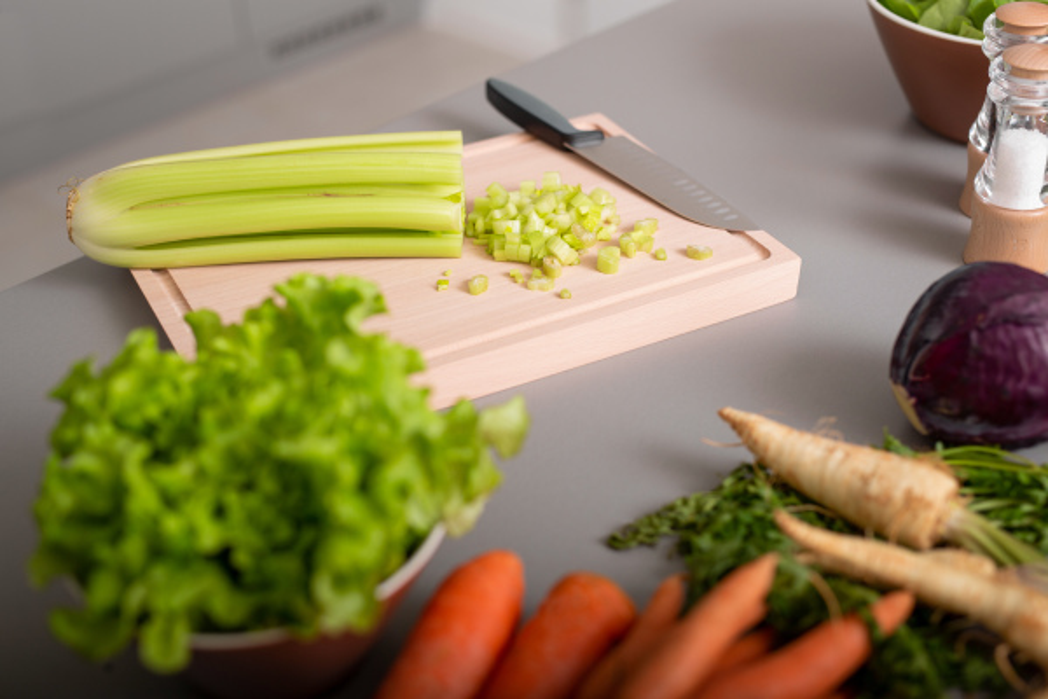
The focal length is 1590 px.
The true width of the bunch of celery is 70 mm.
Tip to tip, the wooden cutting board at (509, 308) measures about 373 mm.
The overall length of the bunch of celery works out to 239 mm.
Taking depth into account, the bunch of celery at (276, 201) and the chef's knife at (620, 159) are 228 mm apart.
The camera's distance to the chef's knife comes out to 1031 mm.
